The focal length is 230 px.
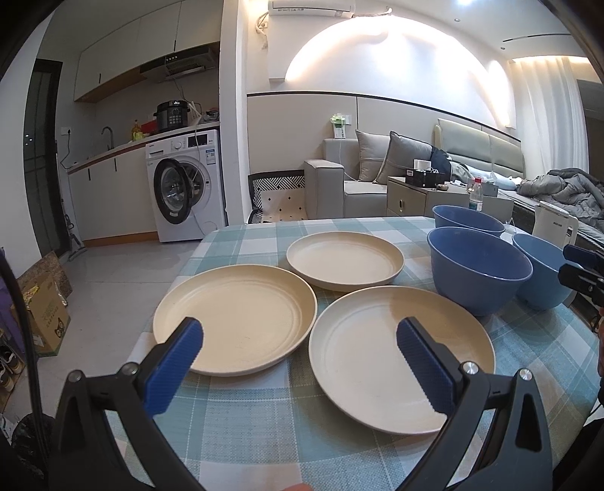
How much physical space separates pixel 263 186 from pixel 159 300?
145.9cm

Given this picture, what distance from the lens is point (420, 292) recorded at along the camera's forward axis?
26.5cm

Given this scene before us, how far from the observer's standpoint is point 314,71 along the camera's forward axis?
1.74 metres

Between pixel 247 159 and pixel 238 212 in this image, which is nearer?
pixel 238 212

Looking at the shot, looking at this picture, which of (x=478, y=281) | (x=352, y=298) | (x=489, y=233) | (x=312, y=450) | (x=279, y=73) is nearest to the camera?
(x=312, y=450)

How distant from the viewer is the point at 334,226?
0.59m

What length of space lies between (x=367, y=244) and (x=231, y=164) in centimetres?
143.0

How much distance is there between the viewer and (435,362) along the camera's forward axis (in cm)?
6.9

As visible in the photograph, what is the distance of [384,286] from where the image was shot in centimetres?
28.1

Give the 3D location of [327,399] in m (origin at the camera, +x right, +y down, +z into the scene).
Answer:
(0.024, 0.131, 0.174)

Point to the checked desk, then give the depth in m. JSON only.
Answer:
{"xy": [245, 419], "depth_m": 0.154}

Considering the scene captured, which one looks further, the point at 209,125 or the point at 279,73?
the point at 279,73

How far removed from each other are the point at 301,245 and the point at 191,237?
5.063 ft

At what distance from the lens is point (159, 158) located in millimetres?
1411

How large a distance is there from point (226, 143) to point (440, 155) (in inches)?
66.46

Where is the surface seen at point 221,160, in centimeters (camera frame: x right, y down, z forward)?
(-59.4, -67.9, 157.0)

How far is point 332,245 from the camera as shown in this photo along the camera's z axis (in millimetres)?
455

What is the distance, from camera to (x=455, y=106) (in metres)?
1.86
